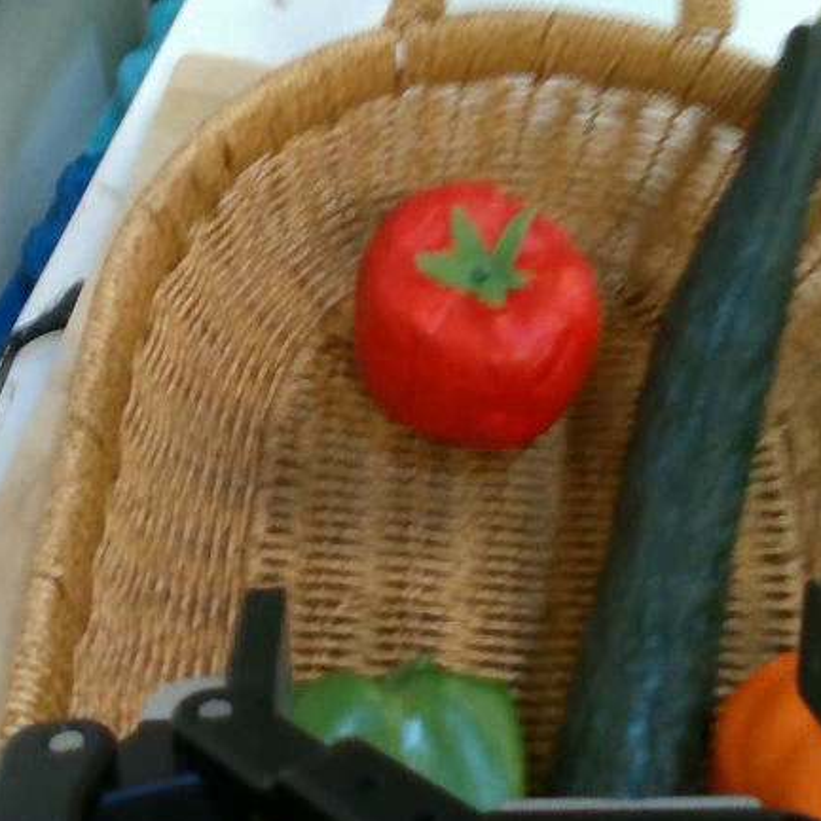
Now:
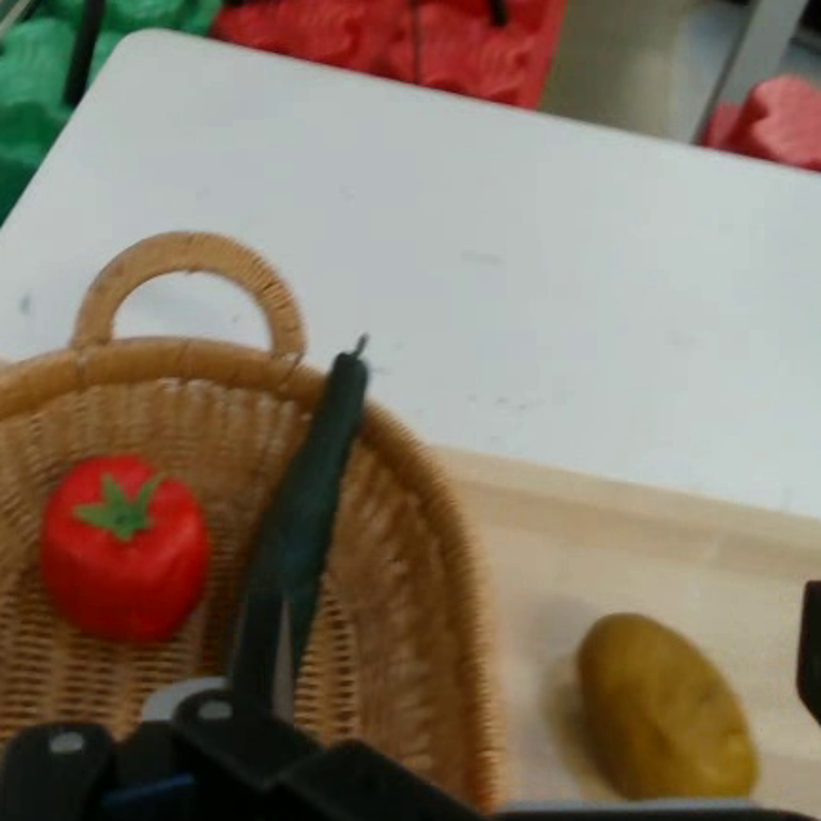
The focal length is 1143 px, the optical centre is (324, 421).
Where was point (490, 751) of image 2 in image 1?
out of view
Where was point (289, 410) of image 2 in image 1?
[688, 121]
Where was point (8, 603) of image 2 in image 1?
[304, 390]
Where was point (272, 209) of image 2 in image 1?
out of view
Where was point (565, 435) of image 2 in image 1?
out of view
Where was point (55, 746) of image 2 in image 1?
on the gripper
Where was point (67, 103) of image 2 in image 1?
out of view
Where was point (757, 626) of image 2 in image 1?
out of view
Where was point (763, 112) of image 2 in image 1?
out of view
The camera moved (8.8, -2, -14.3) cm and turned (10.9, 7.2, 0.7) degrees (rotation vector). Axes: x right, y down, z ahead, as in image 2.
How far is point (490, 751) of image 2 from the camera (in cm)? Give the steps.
Same point in image 1: out of view, so can't triangulate
Depth ≈ 42.7 cm
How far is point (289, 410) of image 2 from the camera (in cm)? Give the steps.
Same point in image 1: (688, 121)
Lens distortion: small
With the camera's turn undone = (688, 121) rotated by (-10.9, -7.2, -0.7) degrees = (524, 347)
Shift in x = 524 - 289 = 235 px
Pixels from centre = 524 - 324 = 200 px
Depth = (focal length × move right - pixels from centre × move ahead) / shift = (1143 × 8.8 - 200 × (-14.3)) / 235 = (10058.4 - (-2860)) / 235 = 12918.4 / 235 = 55.0 cm
